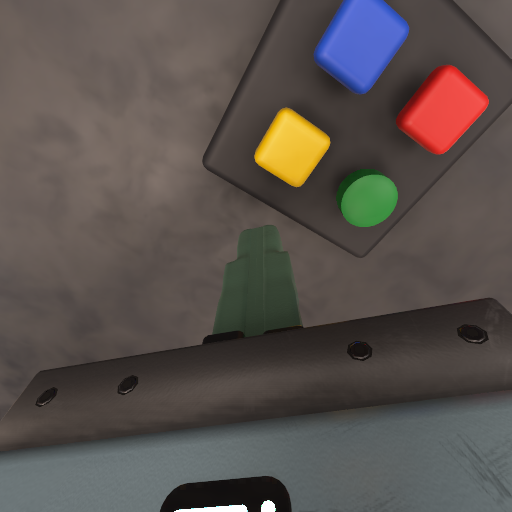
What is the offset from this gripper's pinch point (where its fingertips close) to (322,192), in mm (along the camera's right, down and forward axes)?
(32, -26, -3)

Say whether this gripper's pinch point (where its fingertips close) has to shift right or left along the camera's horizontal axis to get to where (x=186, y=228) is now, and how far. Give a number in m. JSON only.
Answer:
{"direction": "left", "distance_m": 0.048}

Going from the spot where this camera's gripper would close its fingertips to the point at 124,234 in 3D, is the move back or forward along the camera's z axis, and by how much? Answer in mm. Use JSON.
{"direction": "forward", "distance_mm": 38}

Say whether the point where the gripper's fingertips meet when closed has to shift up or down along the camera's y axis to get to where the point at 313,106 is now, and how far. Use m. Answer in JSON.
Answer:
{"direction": "up", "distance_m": 0.060}

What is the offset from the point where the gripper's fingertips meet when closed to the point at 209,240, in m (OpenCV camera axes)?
(-0.034, -0.004, 0.039)

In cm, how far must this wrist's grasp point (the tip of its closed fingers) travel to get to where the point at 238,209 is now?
3.8

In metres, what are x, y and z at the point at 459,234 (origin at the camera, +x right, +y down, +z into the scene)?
(0.133, -0.014, 0.187)

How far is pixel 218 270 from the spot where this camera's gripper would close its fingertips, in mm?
62

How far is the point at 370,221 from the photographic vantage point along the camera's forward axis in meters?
0.139

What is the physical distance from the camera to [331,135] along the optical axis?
13.5cm

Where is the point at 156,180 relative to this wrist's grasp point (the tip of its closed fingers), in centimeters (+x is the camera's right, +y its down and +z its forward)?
(-6.2, -3.8, 1.8)

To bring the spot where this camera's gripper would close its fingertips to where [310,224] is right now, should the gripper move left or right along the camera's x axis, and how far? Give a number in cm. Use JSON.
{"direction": "right", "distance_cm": 2.7}

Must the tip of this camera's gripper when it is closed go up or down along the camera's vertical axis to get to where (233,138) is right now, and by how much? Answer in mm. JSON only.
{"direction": "up", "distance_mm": 49}

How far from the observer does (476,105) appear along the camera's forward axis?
0.112m

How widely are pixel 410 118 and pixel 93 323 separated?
0.827 ft

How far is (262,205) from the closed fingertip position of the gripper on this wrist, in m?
0.036

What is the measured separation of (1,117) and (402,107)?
20.4 cm

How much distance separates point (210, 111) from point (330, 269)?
0.126 metres

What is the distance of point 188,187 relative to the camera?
6.81 inches

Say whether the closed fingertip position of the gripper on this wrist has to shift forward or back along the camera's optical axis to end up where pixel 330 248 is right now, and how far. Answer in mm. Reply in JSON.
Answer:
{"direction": "forward", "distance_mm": 41}
